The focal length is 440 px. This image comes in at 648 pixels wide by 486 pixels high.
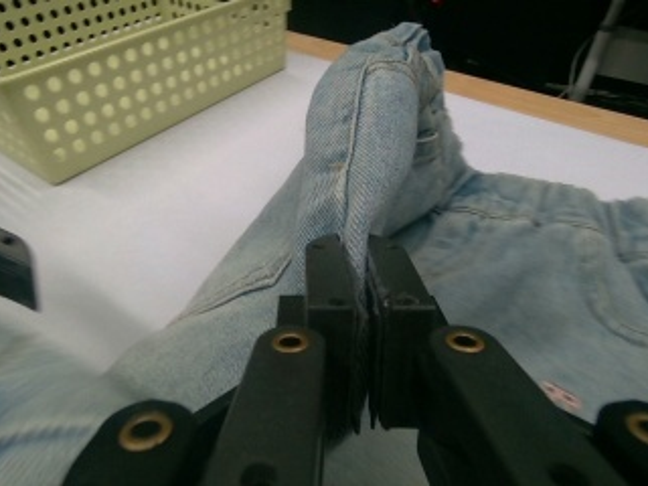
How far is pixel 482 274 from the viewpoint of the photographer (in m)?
0.22

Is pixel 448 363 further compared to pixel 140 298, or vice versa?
pixel 140 298

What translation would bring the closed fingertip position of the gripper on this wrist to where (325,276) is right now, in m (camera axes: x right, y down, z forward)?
(-0.006, 0.000, -0.022)

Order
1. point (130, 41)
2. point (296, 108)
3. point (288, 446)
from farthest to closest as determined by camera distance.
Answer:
point (296, 108), point (130, 41), point (288, 446)

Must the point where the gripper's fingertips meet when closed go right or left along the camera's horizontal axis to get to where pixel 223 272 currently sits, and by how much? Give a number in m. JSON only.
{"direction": "left", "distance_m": 0.046}

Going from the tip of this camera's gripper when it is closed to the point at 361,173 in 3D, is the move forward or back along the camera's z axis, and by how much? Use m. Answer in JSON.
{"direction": "forward", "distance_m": 0.030}

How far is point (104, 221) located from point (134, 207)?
0.02 m

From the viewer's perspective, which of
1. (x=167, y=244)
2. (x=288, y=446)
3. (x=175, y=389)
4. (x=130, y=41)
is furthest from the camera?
(x=130, y=41)

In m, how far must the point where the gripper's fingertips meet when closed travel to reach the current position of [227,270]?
0.07

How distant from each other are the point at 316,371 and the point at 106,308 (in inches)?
8.46

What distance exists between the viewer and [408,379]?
81 millimetres

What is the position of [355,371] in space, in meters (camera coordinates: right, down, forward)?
(0.006, 0.024, 0.083)

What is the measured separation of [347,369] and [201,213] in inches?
9.52

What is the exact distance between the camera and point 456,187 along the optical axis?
280 mm

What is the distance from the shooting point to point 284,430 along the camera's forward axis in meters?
0.05

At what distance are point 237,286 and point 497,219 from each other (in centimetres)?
16.4

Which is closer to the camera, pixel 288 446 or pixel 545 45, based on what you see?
pixel 288 446

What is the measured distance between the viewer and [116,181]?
12.98 inches

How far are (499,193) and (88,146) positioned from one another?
0.30 metres

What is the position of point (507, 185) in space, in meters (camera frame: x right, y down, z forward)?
(0.117, -0.037, 0.284)

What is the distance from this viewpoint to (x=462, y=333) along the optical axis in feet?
0.24

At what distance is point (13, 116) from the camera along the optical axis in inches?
11.16

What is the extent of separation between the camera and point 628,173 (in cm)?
33.1

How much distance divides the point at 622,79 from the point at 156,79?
63.75 inches

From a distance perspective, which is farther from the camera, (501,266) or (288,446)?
(501,266)

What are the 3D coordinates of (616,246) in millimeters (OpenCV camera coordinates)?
(165, 2, 251)

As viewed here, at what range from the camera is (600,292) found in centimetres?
22.5
